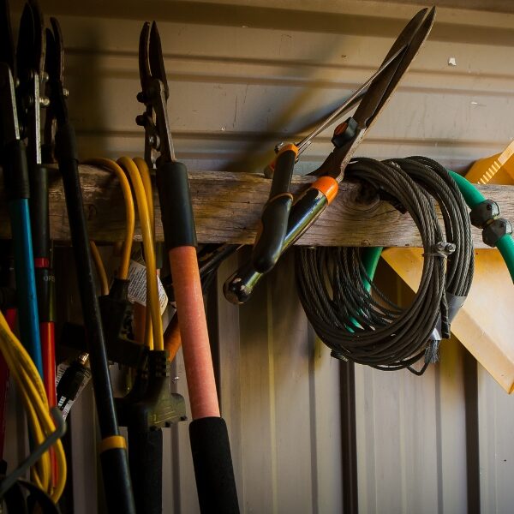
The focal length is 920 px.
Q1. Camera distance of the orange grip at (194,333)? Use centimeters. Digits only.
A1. 122.3

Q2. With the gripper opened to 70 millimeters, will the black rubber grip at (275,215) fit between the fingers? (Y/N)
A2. Y.

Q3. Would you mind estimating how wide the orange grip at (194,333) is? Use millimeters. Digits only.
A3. 35

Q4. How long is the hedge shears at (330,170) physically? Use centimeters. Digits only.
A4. 52.9

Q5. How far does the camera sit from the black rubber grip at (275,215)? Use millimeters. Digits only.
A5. 1243

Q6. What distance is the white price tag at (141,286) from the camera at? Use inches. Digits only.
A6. 58.3

